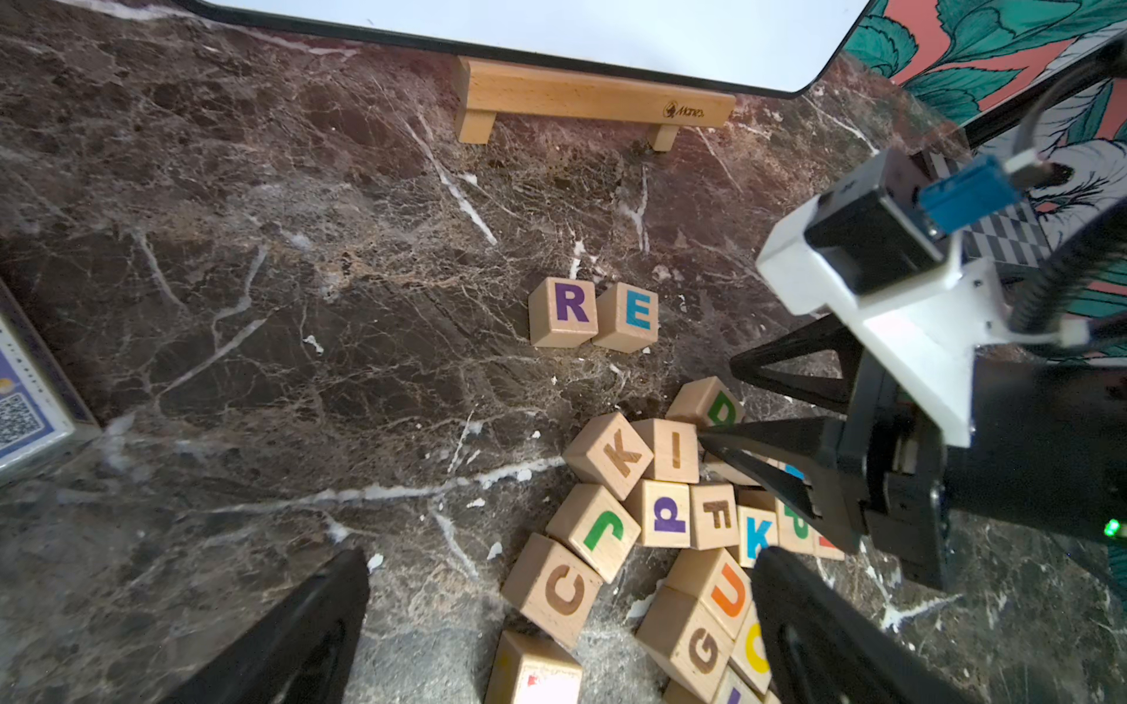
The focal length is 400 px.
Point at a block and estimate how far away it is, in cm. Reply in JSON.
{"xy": [592, 524], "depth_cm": 18.5}
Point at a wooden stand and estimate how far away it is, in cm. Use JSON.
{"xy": [499, 86], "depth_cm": 19.8}
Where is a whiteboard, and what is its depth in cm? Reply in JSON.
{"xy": [761, 47], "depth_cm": 27.3}
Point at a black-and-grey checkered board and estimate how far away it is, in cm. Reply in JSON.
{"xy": [1007, 238], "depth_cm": 49.8}
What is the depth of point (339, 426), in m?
0.18
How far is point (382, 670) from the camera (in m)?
0.16
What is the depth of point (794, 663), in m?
0.08
